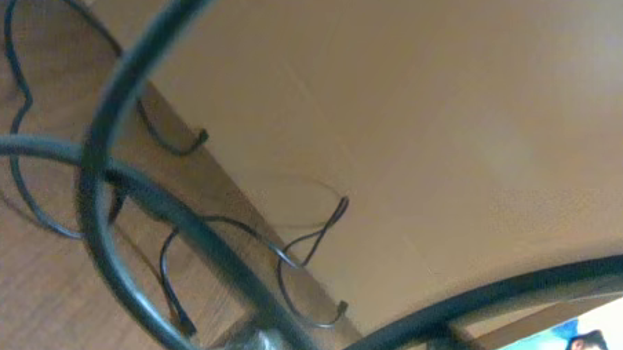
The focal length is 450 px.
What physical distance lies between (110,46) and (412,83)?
0.43 m

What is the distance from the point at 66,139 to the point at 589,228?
736 millimetres

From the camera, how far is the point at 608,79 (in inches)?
23.40

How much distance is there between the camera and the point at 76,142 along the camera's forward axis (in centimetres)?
49.4

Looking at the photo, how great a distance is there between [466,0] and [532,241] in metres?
0.40

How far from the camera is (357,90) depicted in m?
0.67

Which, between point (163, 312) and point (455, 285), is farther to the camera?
point (455, 285)

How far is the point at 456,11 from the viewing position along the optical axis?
0.60 metres

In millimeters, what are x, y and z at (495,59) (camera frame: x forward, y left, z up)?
(614, -264, 165)

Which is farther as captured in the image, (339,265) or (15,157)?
(339,265)

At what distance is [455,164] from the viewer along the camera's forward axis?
681 millimetres

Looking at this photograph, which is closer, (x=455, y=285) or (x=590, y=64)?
(x=590, y=64)

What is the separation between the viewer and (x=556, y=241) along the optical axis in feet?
2.30

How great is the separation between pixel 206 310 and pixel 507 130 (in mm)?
486

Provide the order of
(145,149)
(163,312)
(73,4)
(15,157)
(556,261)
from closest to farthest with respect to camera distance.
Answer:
(15,157) < (163,312) < (145,149) < (73,4) < (556,261)

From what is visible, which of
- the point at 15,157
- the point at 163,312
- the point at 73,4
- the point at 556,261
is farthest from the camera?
the point at 556,261

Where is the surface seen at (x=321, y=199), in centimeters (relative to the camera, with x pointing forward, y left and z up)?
(74.1, -1.9, -4.0)

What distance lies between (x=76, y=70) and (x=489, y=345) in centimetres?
77.2

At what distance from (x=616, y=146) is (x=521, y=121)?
15.0cm

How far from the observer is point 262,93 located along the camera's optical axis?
2.265 feet

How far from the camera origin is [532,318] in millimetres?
753

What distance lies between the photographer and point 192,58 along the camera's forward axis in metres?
0.69

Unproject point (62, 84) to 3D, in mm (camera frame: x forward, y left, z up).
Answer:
(525, 274, 100)
